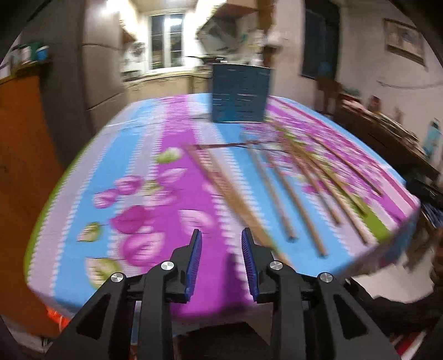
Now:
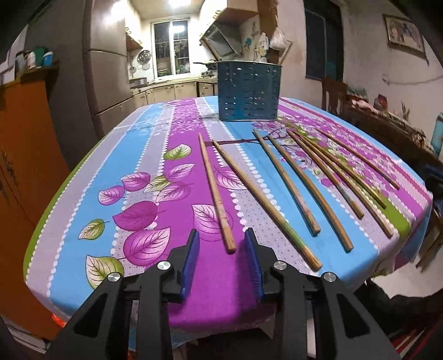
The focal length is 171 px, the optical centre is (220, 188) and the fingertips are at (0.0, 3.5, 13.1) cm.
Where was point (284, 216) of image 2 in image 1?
[265, 222]
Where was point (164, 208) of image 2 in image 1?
[156, 213]
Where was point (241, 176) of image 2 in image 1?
[227, 182]
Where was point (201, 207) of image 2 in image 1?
[190, 213]
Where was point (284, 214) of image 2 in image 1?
[265, 220]
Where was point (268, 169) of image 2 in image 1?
[253, 175]
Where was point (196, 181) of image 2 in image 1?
[185, 186]
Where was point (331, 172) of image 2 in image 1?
[314, 179]
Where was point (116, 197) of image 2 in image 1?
[110, 200]
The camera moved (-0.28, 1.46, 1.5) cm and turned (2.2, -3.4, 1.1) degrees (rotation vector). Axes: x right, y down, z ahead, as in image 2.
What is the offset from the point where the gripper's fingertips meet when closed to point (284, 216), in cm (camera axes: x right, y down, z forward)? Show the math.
Same point in image 1: (265, 222)
Lens distortion: small
Corrected for the turn = (265, 222) rotated by (-2.2, 3.4, -1.1) degrees = (277, 229)
Shift in y = 229 - 216 = 13 px
Pixels from centre = 229 - 188 = 41 px
Depth = (focal length * move down - pixels from centre * move ahead) / shift = (171 * 1.46 - 41 * 1.5) / 13 = (249.66 - 61.5) / 13 = 188.16 / 13 = 14.5 cm
Right of the camera ≈ 5.8 cm
Down from the camera ≈ 2.5 cm
Offset = (right, down, depth) - fingertips = (5.8, 2.5, 14.5) - (0.0, 3.5, 13.1) = (5.8, -1.0, 1.4) cm
If I closed now, would that point be between the fingertips? no
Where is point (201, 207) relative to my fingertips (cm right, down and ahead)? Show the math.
Same point in image 1: (190, 213)
Lens distortion: small
Corrected for the turn = (190, 213) rotated by (-2.2, 3.4, -1.1) degrees = (201, 220)
Shift in y = 220 - 207 = 13 px
Pixels from centre = 220 - 188 = 32 px
Depth = (focal length * move down - pixels from centre * move ahead) / shift = (171 * 1.46 - 32 * 1.5) / 13 = (249.66 - 48) / 13 = 201.66 / 13 = 15.5 cm
Right of the camera = (x - centre x) * depth / focal length = (201 - 220) * 15.5 / 171 = -1.7 cm
Down from the camera = (y - centre y) * depth / focal length = (207 - 188) * 15.5 / 171 = 1.7 cm
Offset = (right, down, depth) - fingertips = (-1.7, 1.7, 15.5) - (0.0, 3.5, 13.1) = (-1.7, -1.8, 2.4) cm
If I closed now, would that point be between the fingertips? no
